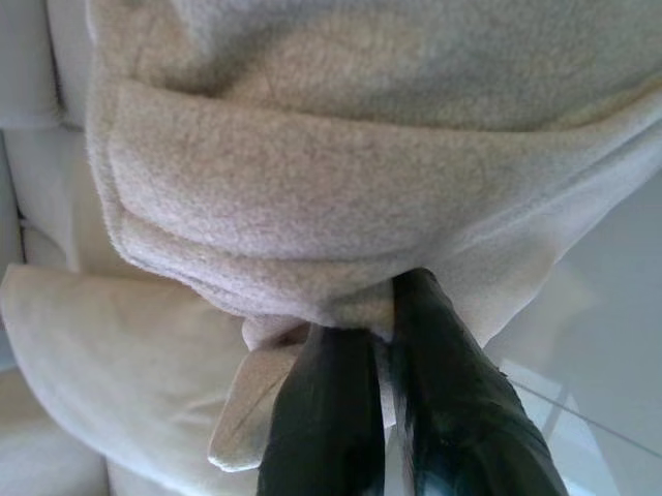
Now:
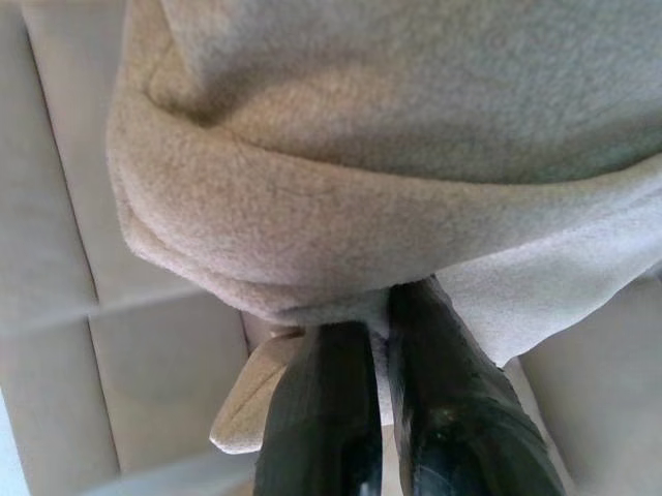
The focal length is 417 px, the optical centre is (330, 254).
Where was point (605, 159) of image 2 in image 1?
moved
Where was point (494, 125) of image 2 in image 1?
moved
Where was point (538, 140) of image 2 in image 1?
moved
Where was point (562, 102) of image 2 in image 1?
moved
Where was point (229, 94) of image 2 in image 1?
moved
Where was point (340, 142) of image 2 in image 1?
moved
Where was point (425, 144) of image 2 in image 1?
moved
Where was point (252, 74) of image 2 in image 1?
moved
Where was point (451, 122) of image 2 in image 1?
moved
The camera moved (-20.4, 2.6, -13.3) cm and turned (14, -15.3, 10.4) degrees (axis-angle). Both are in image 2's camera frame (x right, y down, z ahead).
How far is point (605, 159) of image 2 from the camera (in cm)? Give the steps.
In image 1: it moved, so can't triangulate
Estimated depth: about 6.3 cm
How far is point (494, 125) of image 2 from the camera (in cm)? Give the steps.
In image 1: it moved, so can't triangulate
Estimated depth: about 5.8 cm
